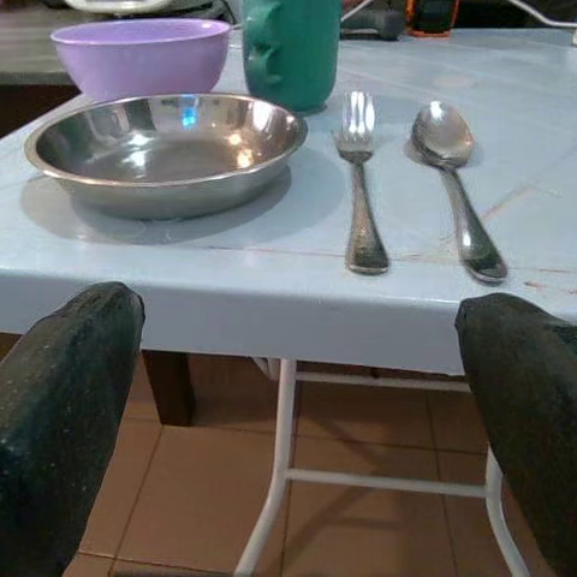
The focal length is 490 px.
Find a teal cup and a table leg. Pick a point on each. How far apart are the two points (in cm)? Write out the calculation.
Teal cup: at (289, 35), depth ≈ 35.3 cm
Table leg: at (166, 367), depth ≈ 91.5 cm
Difference in the image plane ≈ 39.6 cm
Depth difference = 91.5 - 35.3 = 56.2 cm
Total distance = √(difference in the image plane² + depth difference²) = √(39.6² + 56.2²) = 68.8 cm
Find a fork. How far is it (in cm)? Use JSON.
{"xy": [367, 255], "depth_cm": 22.4}
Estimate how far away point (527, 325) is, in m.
0.08
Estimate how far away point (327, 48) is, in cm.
36.9
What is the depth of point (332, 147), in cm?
33.4
